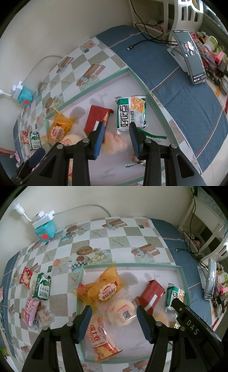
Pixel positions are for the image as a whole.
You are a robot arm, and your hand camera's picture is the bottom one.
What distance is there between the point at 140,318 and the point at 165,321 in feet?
0.33

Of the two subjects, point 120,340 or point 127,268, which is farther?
point 127,268

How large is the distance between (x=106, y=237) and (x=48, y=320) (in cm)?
32.3

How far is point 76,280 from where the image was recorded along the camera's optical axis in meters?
0.22

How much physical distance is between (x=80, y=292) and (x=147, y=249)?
9.29 inches

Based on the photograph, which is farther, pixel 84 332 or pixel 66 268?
pixel 66 268

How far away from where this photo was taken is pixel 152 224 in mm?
306

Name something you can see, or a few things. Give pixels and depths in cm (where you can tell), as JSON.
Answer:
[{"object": "yellow bread bag", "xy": [105, 286], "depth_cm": 16.1}, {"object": "orange roll pack", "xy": [101, 339], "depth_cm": 14.0}, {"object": "small red pack", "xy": [25, 277]}, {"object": "checked tablecloth", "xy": [117, 234], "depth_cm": 27.9}, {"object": "pink pack", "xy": [30, 310]}, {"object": "shallow green-rimmed box", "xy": [184, 277], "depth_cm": 19.8}]

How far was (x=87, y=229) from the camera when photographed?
0.961ft

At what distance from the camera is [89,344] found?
6.53 inches

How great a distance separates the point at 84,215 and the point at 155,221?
348 millimetres

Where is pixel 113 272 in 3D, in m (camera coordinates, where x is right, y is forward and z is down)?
(-0.001, 0.178, -0.024)

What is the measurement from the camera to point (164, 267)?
218 mm

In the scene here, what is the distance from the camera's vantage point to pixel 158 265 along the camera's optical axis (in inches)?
8.28

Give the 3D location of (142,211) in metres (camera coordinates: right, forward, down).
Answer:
(0.146, 0.308, -0.362)

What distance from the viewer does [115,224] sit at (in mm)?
300

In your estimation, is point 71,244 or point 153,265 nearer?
point 153,265

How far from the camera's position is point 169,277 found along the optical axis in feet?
0.73
